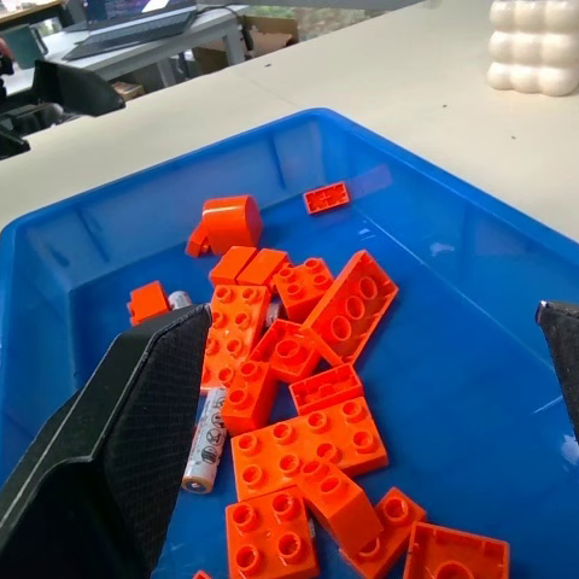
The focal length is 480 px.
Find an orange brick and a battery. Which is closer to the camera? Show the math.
Orange brick: at (268, 527), depth ≈ 16.1 cm
Battery: at (204, 458), depth ≈ 18.8 cm
Depths: 16.1 < 18.8
Closer: orange brick
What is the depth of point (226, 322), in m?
0.241
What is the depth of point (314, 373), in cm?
22.1
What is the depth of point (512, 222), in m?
0.194
